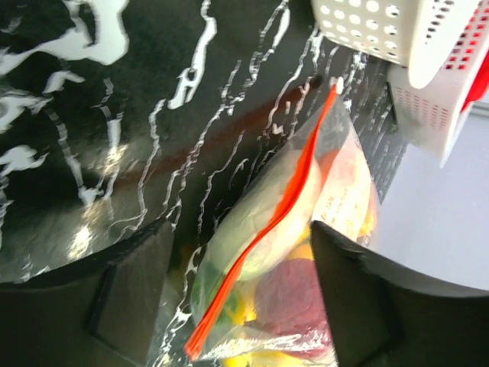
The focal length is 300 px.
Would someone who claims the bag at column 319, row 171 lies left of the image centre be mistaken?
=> yes
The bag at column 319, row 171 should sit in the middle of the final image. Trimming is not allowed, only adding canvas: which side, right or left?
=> right
